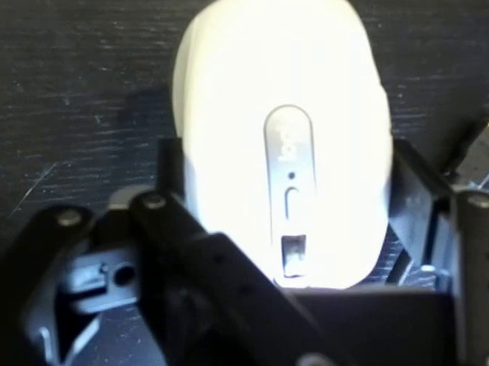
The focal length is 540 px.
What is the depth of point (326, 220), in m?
0.152
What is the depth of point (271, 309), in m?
0.082
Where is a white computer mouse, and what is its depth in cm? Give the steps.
Location: (280, 97)
Edges: (183, 149), (389, 120)
Span in pixels = √((389 - 183)² + (149 - 120)²) = 208 px
Real span ≈ 5.9 cm
Distance from the camera = focal length · real span / span in pixels = 540 · 5.9 / 208 = 15.3 cm
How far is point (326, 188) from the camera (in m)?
0.151
